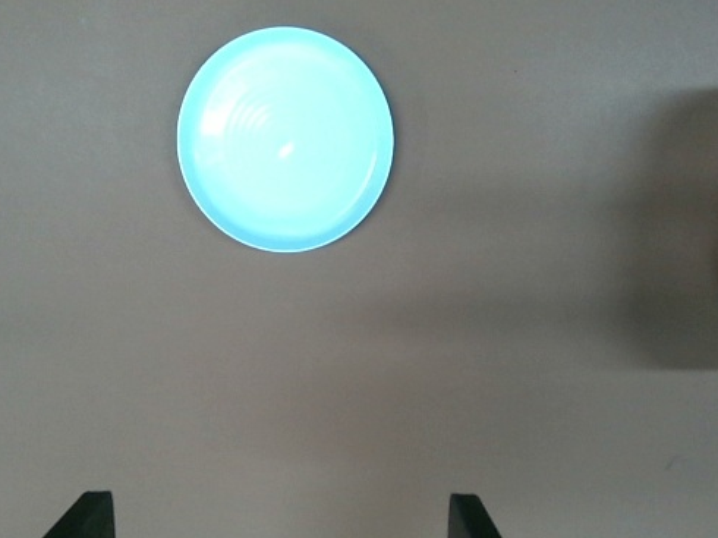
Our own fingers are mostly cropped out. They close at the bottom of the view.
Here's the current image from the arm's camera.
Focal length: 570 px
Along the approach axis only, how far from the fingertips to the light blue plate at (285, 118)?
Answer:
about 34.7 centimetres
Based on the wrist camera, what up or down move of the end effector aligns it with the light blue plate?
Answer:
up: 20.0 centimetres
